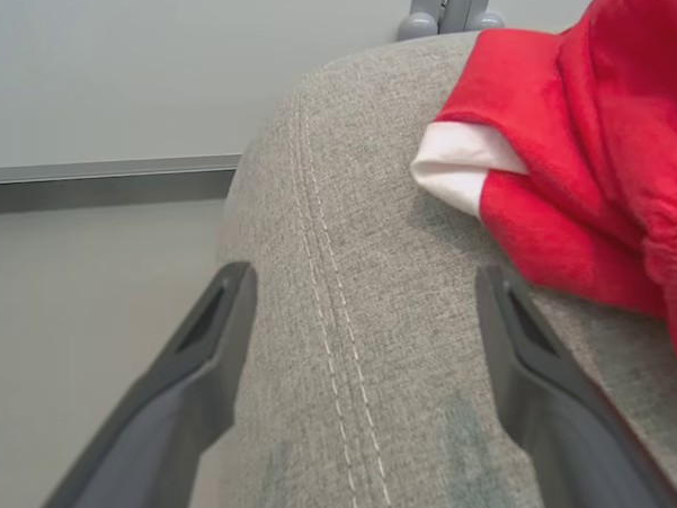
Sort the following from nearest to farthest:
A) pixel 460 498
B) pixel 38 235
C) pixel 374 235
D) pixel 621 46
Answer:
pixel 460 498 < pixel 621 46 < pixel 374 235 < pixel 38 235

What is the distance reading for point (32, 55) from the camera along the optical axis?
478mm

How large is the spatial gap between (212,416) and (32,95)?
1.720ft

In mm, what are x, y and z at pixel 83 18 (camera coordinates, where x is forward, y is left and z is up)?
(462, 218, 202)

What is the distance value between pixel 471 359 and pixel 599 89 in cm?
8.2

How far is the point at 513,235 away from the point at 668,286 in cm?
4.3

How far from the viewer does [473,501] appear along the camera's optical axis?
121 millimetres

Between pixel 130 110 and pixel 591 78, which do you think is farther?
pixel 130 110

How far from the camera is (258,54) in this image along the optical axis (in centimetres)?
51.8

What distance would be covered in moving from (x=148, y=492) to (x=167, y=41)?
498 mm

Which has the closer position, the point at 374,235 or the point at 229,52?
the point at 374,235

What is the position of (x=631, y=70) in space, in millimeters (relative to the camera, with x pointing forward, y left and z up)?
(142, -77, 48)

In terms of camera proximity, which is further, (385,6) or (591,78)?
(385,6)

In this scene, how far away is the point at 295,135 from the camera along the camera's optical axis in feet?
0.76

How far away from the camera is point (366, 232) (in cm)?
17.8

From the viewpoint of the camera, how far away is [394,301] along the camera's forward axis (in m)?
0.16

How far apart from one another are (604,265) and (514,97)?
51mm

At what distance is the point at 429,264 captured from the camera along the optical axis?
162 millimetres

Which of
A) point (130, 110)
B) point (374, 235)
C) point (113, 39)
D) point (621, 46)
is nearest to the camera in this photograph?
point (621, 46)

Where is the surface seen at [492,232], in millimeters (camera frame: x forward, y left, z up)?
(147, -42, 6)

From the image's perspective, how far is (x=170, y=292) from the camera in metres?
0.56

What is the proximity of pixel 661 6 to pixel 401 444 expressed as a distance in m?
0.12

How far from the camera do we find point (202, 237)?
2.026ft
